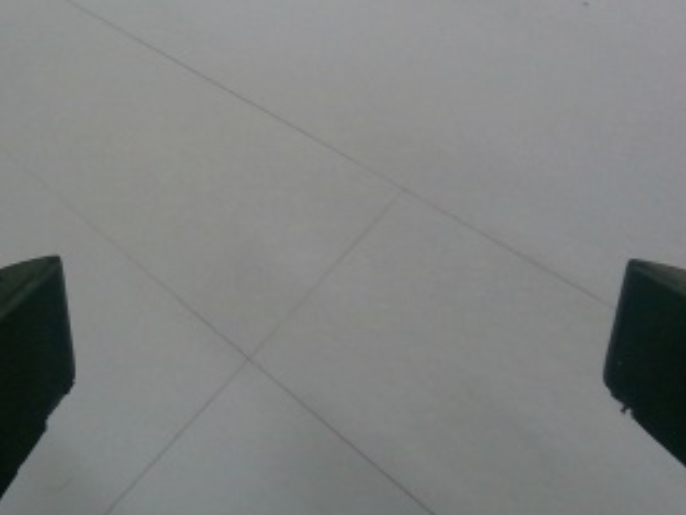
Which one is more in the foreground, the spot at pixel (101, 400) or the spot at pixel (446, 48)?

the spot at pixel (101, 400)

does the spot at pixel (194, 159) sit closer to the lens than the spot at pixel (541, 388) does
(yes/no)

no

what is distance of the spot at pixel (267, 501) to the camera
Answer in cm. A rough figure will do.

17 centimeters

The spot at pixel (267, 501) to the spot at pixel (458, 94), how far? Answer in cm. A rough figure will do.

19 centimeters

